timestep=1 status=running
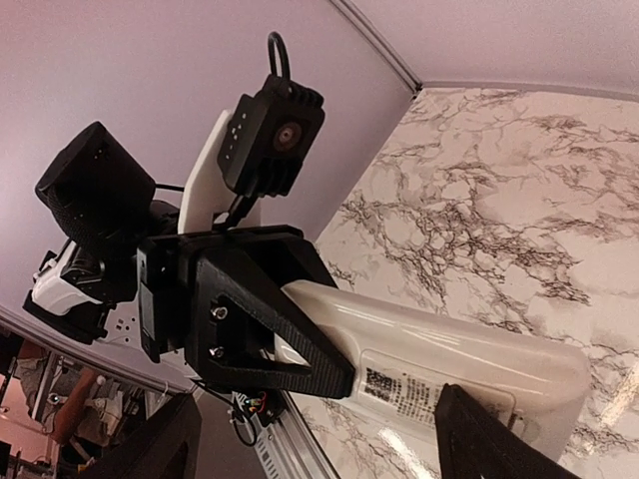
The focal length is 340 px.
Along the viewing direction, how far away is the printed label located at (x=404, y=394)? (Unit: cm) 10.6
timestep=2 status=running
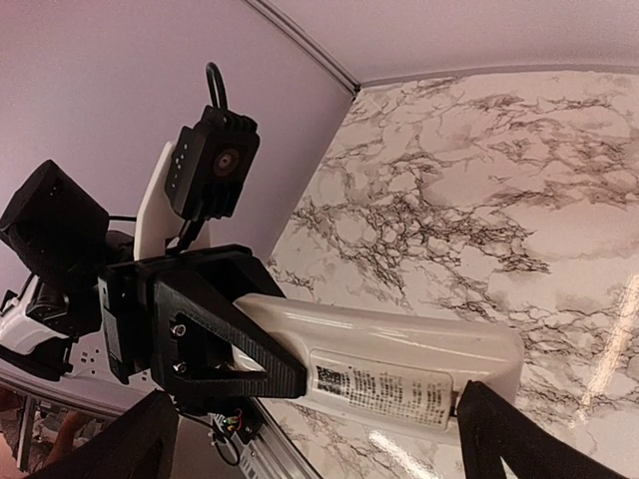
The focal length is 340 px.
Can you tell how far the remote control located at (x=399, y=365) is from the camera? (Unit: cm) 10.9
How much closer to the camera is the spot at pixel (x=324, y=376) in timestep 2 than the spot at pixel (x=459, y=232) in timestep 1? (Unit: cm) 36.7
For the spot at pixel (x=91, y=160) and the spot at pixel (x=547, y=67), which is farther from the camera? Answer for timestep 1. spot at pixel (x=547, y=67)
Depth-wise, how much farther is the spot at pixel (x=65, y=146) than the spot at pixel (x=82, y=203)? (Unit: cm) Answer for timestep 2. 35.9
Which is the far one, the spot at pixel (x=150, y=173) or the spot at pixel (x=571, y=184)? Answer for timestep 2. spot at pixel (x=150, y=173)
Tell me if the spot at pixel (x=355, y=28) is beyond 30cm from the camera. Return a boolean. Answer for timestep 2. True
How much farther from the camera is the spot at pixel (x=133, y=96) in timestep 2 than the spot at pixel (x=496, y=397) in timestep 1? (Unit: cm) 51.1
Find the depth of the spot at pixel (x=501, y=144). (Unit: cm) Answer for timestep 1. 50.4
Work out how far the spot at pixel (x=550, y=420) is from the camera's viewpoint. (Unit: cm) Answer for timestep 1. 7.5
